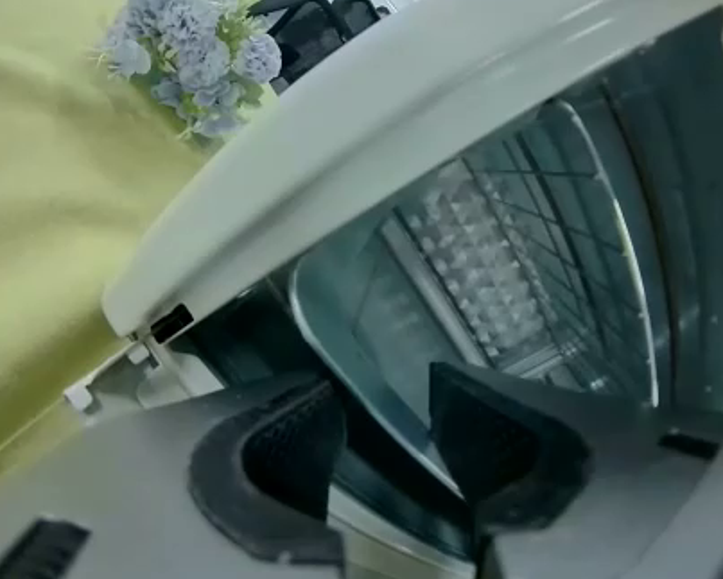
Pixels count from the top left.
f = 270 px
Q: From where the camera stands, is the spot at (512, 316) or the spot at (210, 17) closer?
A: The spot at (210, 17).
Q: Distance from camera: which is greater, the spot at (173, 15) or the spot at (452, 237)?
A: The spot at (452, 237).
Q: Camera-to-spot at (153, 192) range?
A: 14.1 cm.
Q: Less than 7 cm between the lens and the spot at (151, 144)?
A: No.
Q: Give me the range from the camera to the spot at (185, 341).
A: 10.0 cm.
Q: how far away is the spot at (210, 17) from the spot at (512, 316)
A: 43.8 cm.
